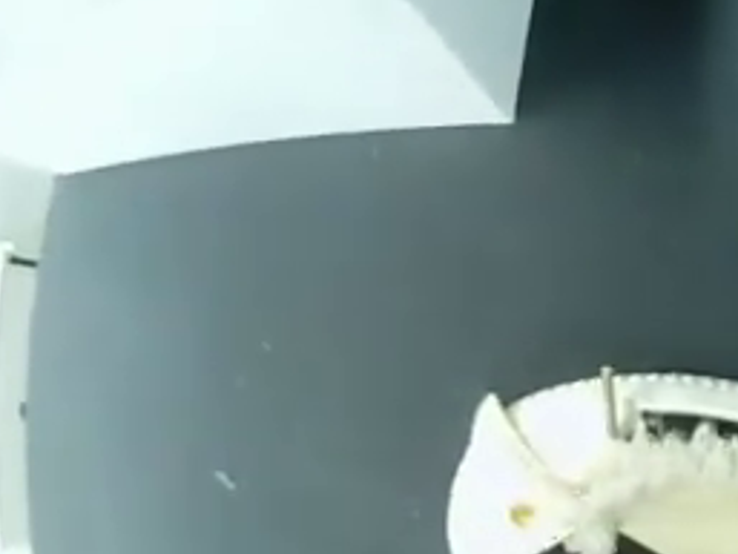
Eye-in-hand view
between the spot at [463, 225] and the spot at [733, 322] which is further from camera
The spot at [463, 225]

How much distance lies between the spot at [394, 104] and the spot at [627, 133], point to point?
Approximately 95 mm

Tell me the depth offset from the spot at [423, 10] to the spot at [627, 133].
Approximately 51 mm

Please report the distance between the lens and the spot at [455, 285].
Approximately 248 mm

